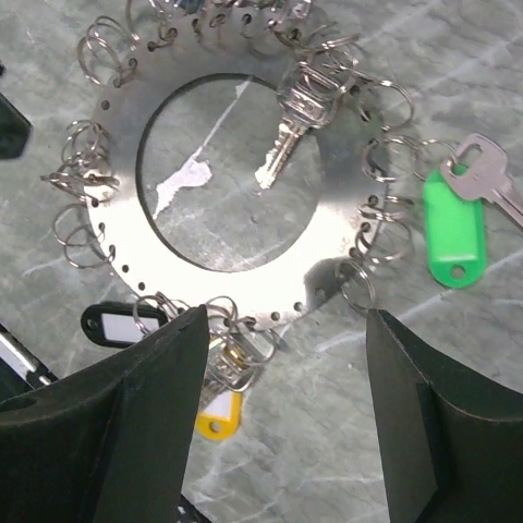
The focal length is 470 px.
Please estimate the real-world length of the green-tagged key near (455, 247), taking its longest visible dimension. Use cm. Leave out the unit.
3.8

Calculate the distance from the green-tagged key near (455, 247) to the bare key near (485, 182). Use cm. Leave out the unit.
2.8

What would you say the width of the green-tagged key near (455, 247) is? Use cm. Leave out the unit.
2.2

